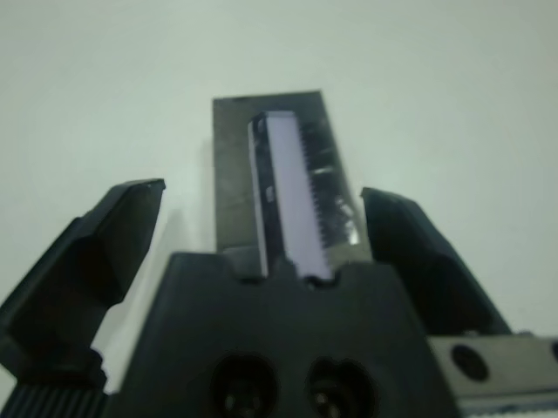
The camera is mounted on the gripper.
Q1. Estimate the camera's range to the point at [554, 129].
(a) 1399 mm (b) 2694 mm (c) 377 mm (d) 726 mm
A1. c

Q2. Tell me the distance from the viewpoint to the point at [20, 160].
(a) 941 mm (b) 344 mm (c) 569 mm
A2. b

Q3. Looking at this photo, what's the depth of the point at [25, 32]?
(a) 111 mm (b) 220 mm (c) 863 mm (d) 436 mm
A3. d

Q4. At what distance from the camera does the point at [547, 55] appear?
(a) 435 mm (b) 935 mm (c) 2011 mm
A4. a

